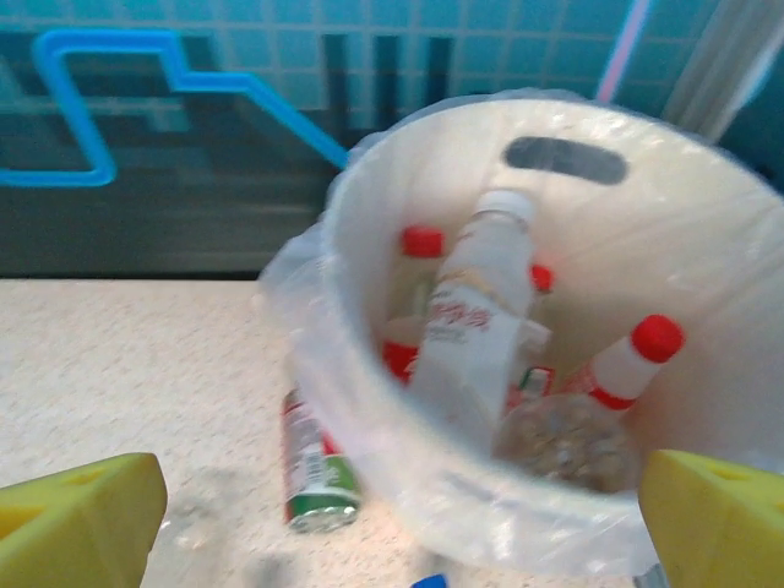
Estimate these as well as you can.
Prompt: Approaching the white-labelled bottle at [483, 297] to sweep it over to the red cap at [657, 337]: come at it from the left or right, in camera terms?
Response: left

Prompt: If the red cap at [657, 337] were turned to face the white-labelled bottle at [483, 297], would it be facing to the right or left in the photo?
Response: left

